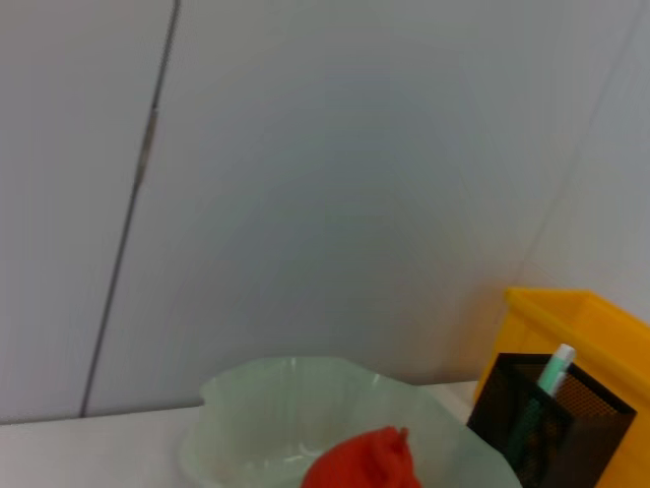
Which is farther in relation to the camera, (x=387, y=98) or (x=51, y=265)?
(x=387, y=98)

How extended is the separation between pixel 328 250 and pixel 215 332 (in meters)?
0.101

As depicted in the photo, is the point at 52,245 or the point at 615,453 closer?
the point at 52,245

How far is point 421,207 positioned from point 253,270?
0.483ft

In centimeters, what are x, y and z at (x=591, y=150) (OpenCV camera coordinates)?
(25.1, -8.8, 57.3)

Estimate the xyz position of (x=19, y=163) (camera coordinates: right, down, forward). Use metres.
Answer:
(-0.157, -0.044, 0.330)

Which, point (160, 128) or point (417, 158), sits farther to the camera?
point (417, 158)

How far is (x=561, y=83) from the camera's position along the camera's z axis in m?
0.509

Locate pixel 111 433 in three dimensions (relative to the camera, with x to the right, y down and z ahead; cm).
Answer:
(-13.6, 12.3, 41.0)

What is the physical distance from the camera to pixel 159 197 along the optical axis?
0.371 metres

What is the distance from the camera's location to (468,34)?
1.422 ft

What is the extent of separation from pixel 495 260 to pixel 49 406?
0.388 m

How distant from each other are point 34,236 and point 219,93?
0.133m

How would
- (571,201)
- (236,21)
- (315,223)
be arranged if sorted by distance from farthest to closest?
(571,201)
(315,223)
(236,21)

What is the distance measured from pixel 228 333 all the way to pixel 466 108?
0.243 meters

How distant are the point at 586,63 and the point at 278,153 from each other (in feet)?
0.943

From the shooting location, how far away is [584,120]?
54.7 cm

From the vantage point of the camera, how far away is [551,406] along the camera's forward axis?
15.96 inches

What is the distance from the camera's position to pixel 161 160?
36.2cm

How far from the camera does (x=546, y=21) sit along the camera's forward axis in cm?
46.9

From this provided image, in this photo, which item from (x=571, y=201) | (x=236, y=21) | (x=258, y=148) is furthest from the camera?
(x=571, y=201)

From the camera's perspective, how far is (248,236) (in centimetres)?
41.5

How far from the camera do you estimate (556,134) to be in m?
0.535
